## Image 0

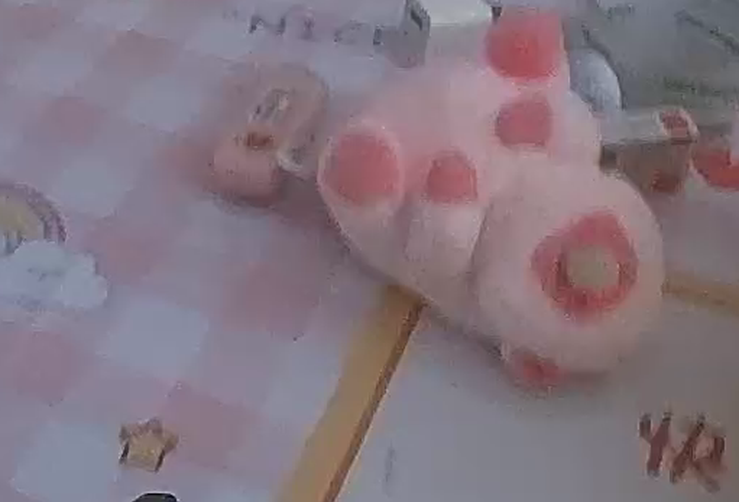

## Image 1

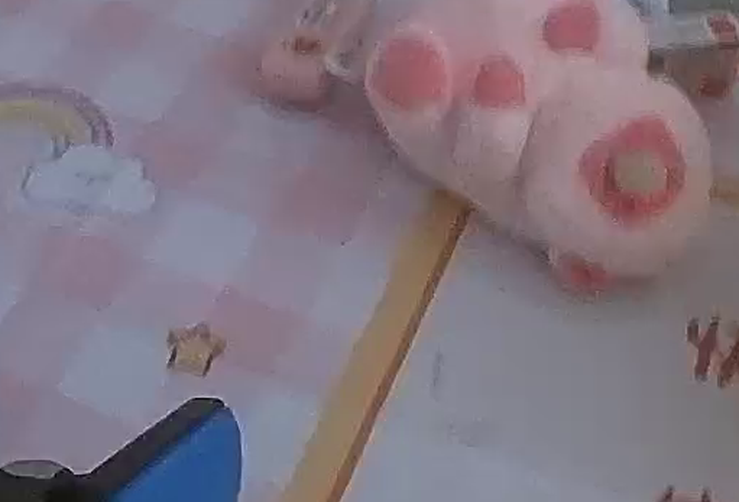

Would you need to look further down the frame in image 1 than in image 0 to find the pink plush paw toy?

no

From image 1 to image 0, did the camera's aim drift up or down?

up

